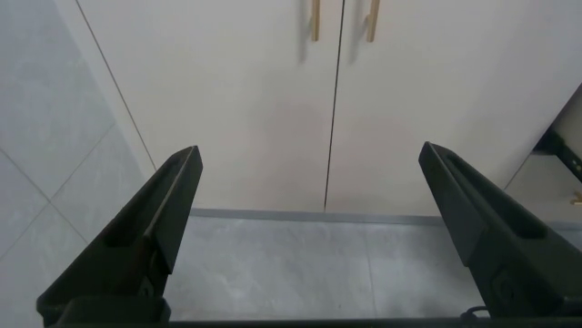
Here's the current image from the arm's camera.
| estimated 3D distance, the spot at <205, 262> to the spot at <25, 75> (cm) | 60.2 |
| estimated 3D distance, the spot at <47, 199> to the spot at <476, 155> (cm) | 80.0 |
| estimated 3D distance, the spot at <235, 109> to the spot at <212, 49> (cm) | 12.3 |
